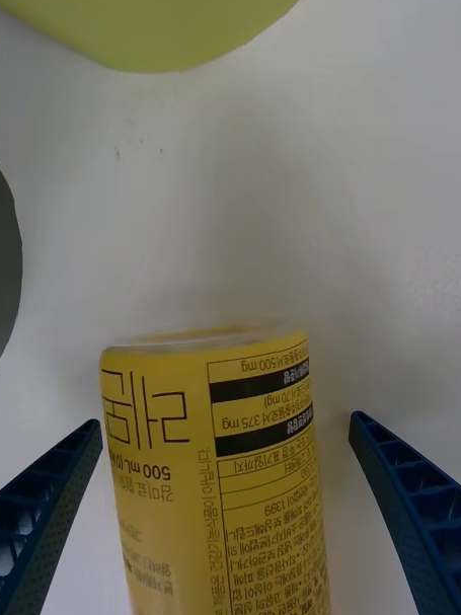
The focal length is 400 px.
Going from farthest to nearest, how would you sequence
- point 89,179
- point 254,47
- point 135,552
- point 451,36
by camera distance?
point 89,179
point 254,47
point 451,36
point 135,552

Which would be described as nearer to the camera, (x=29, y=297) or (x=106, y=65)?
(x=106, y=65)

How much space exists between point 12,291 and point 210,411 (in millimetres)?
142

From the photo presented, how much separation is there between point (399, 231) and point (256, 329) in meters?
0.062

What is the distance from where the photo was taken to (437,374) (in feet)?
0.440

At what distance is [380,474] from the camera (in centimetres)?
11.6

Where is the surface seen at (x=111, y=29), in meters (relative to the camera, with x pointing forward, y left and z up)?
(0.129, 0.039, 0.090)

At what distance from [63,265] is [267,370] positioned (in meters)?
0.126

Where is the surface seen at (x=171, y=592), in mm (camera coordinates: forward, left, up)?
(99, 15, -72)

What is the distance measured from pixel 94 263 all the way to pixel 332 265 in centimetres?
10.4

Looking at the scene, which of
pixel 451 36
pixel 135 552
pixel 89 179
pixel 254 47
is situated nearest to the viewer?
pixel 135 552

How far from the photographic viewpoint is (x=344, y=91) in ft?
0.450

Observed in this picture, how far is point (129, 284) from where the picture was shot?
0.566 ft

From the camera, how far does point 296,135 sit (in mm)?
144

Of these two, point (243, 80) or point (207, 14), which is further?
point (243, 80)

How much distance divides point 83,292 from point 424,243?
141 mm

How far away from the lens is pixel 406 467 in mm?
113

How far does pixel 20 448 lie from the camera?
20.3cm

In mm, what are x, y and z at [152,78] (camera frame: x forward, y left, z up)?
(161, 32, 93)

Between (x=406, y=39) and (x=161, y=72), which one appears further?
(x=161, y=72)

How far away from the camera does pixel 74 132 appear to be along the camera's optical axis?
0.176 metres

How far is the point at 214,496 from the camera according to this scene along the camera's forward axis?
0.096 meters

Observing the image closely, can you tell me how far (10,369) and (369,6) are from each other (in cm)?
21.8
